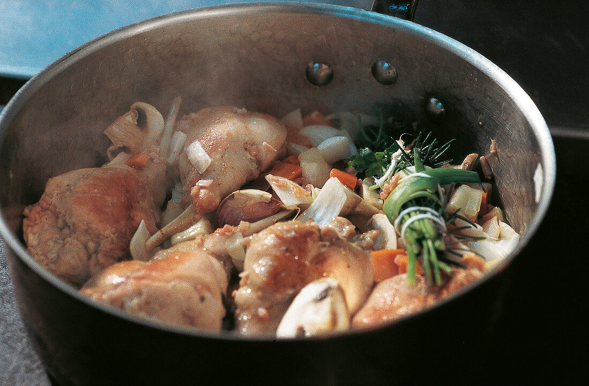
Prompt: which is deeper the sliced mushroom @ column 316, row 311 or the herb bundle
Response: the herb bundle

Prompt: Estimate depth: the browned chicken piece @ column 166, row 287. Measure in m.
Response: around 0.337 meters

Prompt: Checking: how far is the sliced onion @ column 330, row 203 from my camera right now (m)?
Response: around 0.433 meters

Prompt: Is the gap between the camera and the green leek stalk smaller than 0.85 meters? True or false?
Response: true

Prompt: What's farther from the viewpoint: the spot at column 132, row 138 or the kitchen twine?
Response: the spot at column 132, row 138

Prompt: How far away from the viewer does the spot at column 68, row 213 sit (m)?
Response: around 0.397 meters

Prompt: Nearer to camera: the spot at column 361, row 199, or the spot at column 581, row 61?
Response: the spot at column 361, row 199

